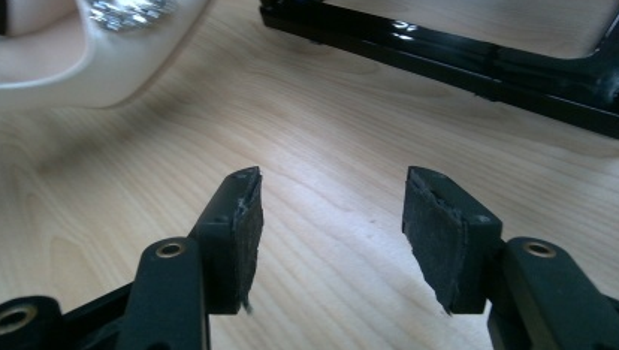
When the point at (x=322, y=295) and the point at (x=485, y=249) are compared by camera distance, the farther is the point at (x=322, y=295).
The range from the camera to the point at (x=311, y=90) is 22 cm.
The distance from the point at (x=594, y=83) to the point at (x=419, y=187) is 14 cm.
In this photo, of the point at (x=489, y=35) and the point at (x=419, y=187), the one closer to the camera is the point at (x=419, y=187).
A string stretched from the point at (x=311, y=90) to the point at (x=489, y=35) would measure 12 cm.
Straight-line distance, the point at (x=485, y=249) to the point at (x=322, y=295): 10 cm.
